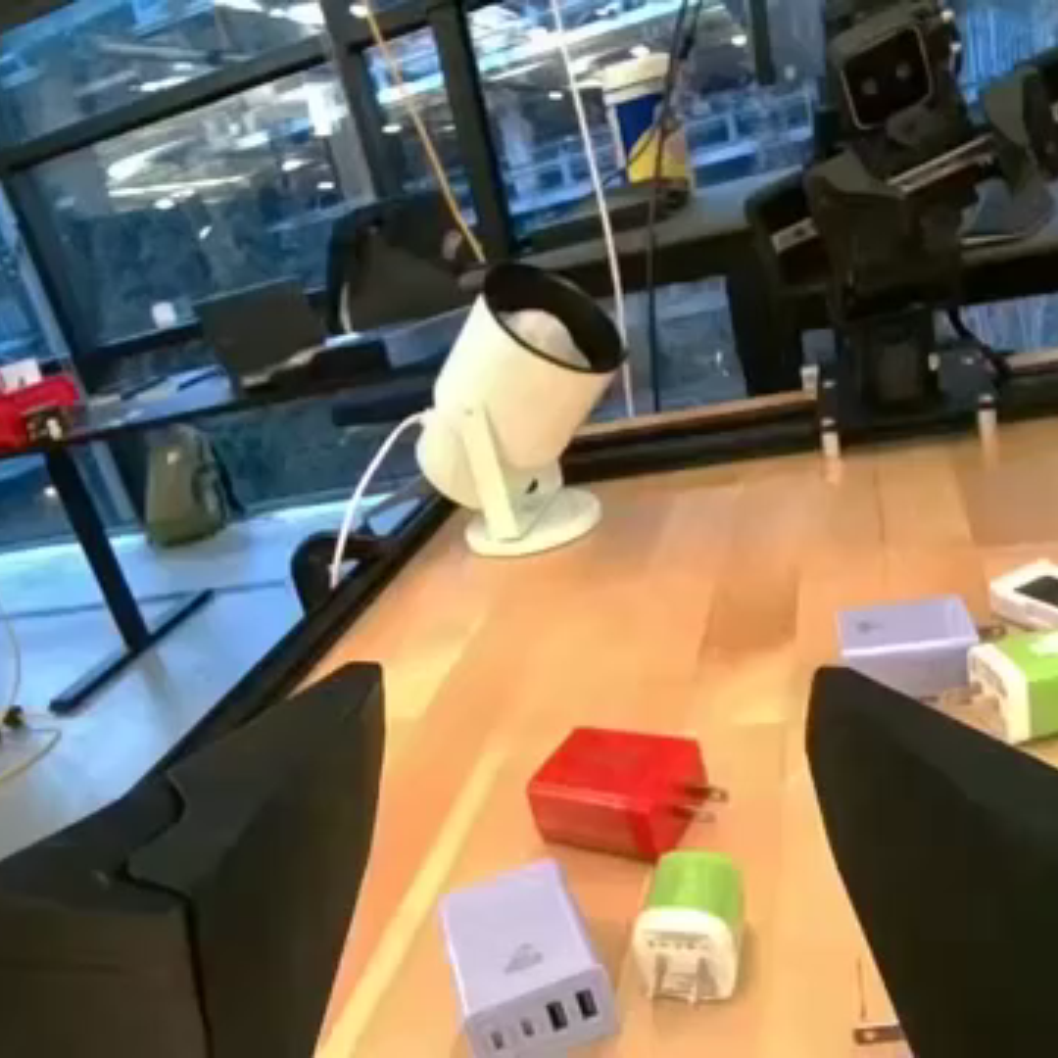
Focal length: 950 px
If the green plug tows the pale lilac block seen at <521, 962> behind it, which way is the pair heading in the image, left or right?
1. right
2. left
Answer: 1
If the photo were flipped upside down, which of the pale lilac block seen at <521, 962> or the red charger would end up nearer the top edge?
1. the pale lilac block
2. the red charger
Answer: 1
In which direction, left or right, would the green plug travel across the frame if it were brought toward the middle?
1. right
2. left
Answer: 2
